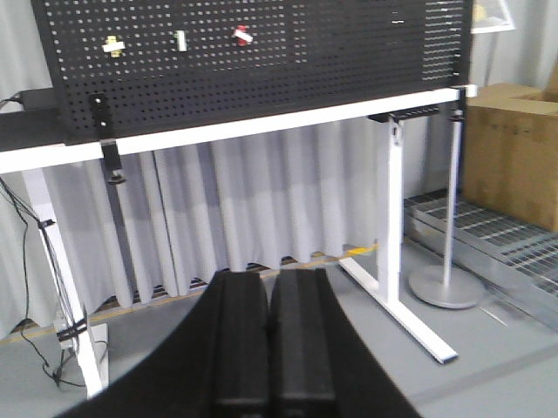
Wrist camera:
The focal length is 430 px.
the spot at pixel (107, 332) depth value = 1.62 metres
the spot at pixel (72, 231) depth estimate = 1.58 metres
the spot at pixel (63, 178) depth estimate = 1.53 metres
point-to-point distance the spot at pixel (390, 49)–the spot at pixel (305, 68) = 0.22 metres
